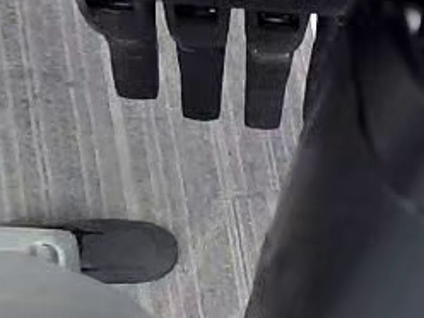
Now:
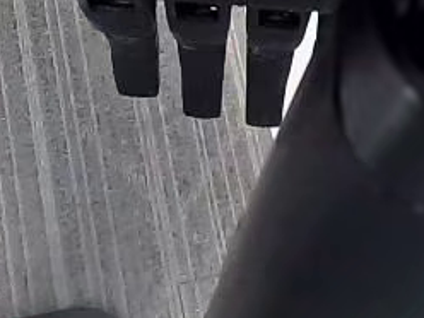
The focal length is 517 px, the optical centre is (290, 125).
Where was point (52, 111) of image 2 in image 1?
hidden
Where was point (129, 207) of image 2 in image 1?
[189, 125]
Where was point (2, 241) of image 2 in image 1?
[76, 148]
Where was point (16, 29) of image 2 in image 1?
out of view
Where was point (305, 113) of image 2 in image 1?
on the gripper
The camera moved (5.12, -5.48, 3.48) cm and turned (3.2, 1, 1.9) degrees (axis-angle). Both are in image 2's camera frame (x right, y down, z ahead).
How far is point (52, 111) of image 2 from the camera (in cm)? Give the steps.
In image 1: hidden, so can't triangulate
Estimated depth ≈ 58.1 cm
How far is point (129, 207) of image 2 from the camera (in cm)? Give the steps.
In image 1: (189, 125)
Lens distortion: small
Without the rotation = (189, 125) rotated by (-3.2, -1, -1.9) degrees = (180, 157)
Disparity in x = 180 − 129 = 51 px
Pixels from centre = 180 − 290 = -110 px
Depth = (focal length × move right − pixels from centre × move ahead) ÷ disparity = (517 × 5.12 − (-110) × 3.48) ÷ 51 = (2647.04 − (-382.8)) ÷ 51 = 3029.84 ÷ 51 = 59.4 cm
